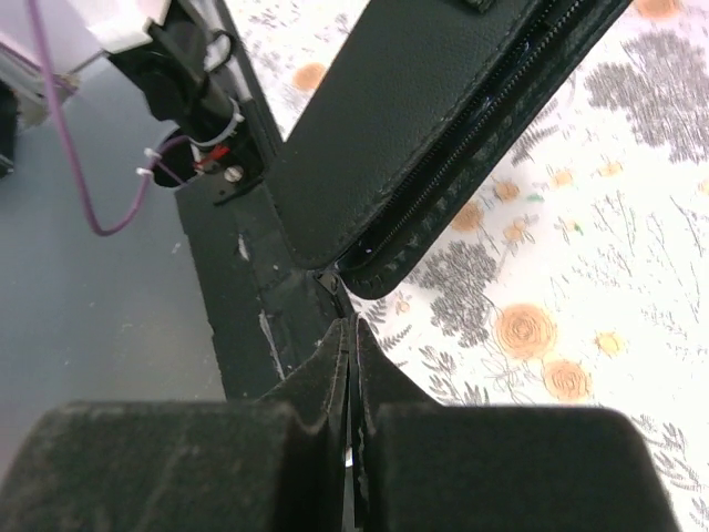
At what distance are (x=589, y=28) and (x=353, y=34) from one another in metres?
0.097

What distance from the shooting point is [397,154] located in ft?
0.494

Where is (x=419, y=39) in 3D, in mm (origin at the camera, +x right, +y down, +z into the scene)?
(23, -82, 153)

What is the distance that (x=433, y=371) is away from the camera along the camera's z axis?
0.320m

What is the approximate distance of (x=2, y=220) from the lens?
1.933 ft

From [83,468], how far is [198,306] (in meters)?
0.408

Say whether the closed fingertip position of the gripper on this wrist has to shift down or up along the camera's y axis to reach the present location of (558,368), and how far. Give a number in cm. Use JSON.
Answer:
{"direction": "down", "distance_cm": 4.7}

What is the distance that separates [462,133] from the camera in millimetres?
144

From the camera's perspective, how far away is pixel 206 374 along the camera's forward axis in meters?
0.387

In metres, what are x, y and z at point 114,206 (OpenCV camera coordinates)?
(-0.287, -0.077, 0.517)

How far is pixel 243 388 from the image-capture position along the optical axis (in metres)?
0.368

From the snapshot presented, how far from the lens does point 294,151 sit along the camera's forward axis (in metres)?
0.203

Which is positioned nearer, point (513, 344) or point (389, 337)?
point (513, 344)

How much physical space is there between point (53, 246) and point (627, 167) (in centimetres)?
61.4

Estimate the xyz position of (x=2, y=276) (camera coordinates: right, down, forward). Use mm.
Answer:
(-445, 7, 544)

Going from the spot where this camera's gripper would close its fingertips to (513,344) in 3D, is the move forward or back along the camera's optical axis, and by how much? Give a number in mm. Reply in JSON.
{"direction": "forward", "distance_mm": 159}

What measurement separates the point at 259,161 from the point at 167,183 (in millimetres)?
126

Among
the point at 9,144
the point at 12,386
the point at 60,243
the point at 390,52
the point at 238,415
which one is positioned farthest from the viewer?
the point at 9,144

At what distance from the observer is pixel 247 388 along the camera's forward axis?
0.367 metres

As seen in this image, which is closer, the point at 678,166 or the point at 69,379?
the point at 678,166

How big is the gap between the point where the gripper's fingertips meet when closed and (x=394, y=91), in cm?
8.6

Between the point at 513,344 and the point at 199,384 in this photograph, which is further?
the point at 199,384

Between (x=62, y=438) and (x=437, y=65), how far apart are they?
0.482ft

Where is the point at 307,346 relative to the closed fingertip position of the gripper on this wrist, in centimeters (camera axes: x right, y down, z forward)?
(-3.8, 4.4, 21.5)

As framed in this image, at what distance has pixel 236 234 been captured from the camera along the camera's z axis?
0.433m

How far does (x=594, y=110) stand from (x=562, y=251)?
0.420 ft

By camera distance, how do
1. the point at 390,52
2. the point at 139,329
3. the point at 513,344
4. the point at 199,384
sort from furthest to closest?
1. the point at 139,329
2. the point at 199,384
3. the point at 513,344
4. the point at 390,52
